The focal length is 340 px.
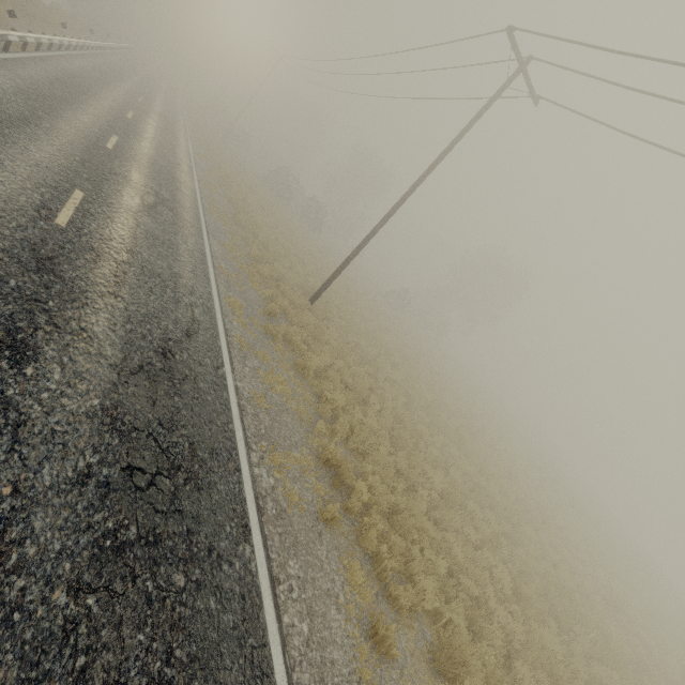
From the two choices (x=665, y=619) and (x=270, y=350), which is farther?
(x=665, y=619)

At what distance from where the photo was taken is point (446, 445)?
13617 millimetres

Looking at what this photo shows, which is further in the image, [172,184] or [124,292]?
[172,184]

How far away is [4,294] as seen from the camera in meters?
4.84

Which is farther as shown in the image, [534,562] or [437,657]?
[534,562]

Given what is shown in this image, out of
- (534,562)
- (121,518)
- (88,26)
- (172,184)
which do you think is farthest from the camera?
(88,26)

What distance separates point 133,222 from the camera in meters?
9.29

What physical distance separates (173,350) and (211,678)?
4.93 m

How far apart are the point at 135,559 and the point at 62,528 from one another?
30.6 inches

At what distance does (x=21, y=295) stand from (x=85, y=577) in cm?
410

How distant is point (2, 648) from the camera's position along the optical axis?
2596 mm

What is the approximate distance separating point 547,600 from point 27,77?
24333 mm

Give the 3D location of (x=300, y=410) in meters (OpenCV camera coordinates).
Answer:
(-1.06, 1.70, 8.58)

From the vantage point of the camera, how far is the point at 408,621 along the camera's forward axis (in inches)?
238

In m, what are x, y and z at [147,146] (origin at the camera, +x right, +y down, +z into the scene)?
(-9.09, -9.14, 15.95)

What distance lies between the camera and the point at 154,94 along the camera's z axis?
3006 cm

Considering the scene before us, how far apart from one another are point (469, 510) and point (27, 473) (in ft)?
37.2

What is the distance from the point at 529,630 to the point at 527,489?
11.2 m

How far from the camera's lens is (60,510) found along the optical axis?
3.48m

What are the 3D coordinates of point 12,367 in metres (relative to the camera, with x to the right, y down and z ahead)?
(-4.02, 0.31, 4.17)

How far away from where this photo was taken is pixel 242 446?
6105 millimetres

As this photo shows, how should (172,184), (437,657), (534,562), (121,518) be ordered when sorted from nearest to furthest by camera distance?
(121,518)
(437,657)
(534,562)
(172,184)

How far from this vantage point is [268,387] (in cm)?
844
